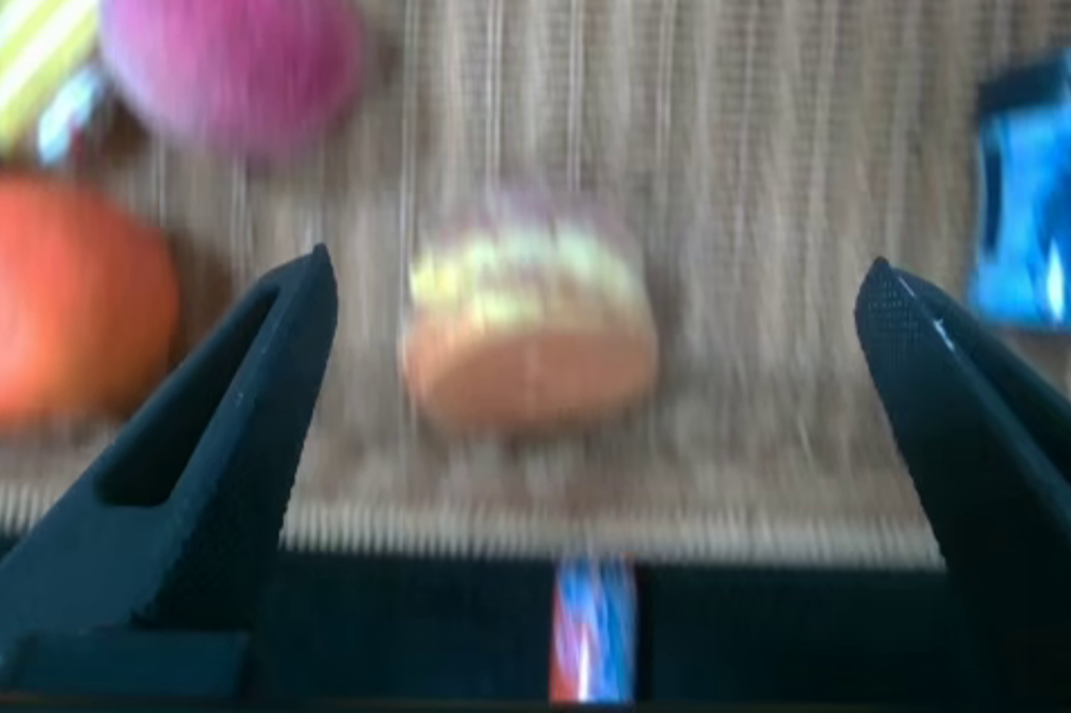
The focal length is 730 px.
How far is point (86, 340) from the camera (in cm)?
19.5
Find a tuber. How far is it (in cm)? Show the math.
Pixel: (529, 331)
Edges: (403, 318), (647, 298)
Size in pixels = sqrt((647 - 403)^2 + (318 - 298)^2) = 245 px
Real size ≈ 6.8 cm
Depth = focal length * real size / size in pixels = 730 * 6.8 / 245 = 20.3 cm
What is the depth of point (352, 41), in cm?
22.3
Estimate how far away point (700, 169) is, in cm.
25.6
